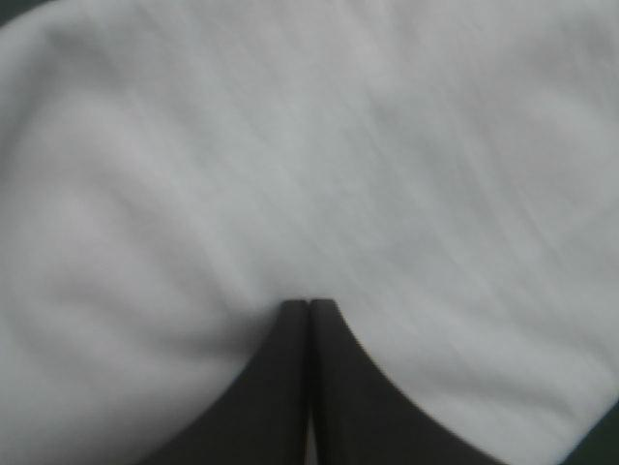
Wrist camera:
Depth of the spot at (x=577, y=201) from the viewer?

0.161 metres

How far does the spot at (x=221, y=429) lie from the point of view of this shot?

0.067 metres

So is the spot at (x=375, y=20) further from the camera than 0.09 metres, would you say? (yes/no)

yes

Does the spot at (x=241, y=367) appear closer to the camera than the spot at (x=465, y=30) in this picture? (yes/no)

yes

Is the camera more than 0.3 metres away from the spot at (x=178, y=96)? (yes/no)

no

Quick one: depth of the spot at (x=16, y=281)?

0.115 metres

